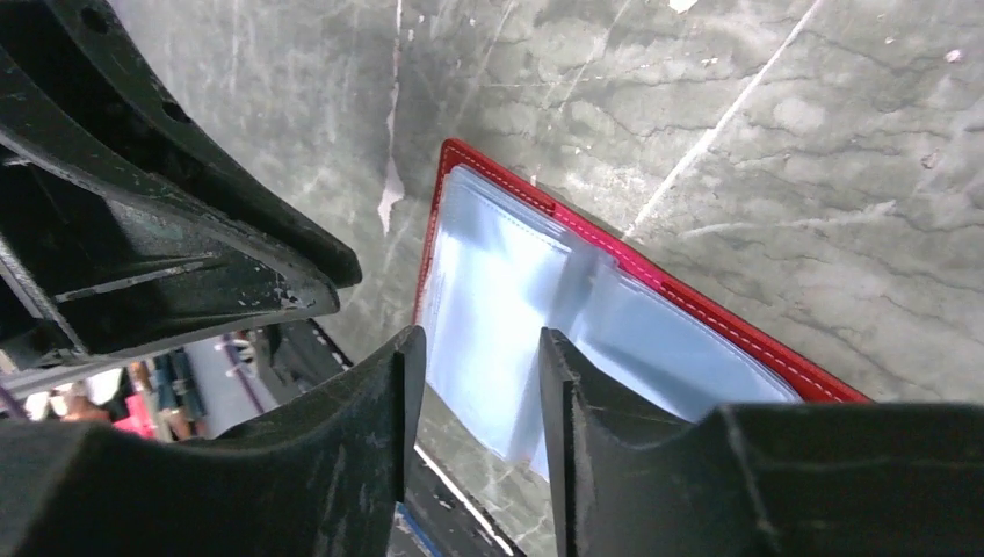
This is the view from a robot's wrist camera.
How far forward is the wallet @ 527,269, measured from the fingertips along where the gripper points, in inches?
1.1
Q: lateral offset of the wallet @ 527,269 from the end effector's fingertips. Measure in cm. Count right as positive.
+1.4
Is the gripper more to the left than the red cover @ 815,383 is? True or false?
True.
